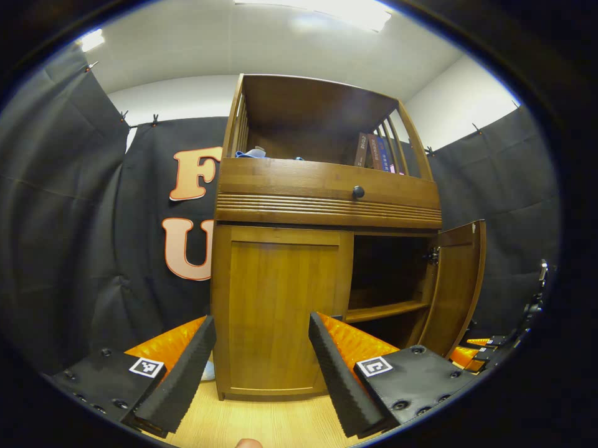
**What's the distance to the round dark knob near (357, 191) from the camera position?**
Approximately 38.2 centimetres.

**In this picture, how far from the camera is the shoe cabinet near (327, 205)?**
Approximately 38.0 centimetres.

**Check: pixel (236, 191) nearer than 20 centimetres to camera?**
No.

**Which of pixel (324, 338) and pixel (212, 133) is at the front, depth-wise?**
Pixel (324, 338).

